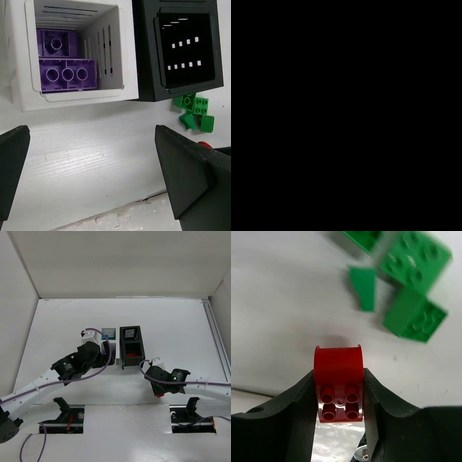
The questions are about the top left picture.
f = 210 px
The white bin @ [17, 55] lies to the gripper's left.
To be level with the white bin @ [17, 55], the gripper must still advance 1.8 inches.
